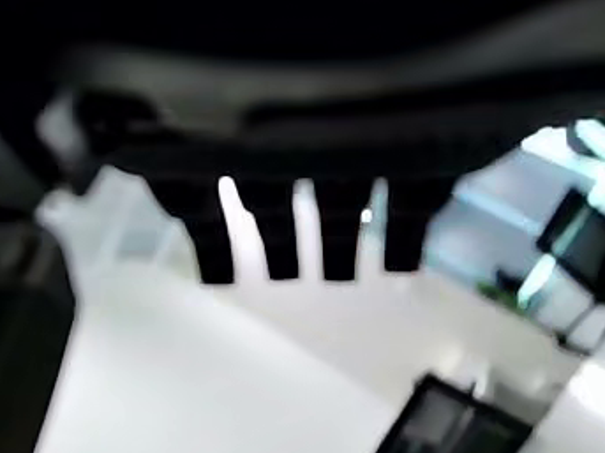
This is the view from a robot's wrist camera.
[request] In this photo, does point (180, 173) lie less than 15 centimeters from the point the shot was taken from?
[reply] yes
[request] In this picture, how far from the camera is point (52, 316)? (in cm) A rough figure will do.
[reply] It's roughly 7 centimeters from the lens.
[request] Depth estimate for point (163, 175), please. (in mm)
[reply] 82 millimeters or so.
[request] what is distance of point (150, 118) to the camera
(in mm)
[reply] Close to 69 millimeters.
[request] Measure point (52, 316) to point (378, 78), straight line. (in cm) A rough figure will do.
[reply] That's roughly 5 centimeters.
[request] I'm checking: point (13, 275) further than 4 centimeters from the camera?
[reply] yes
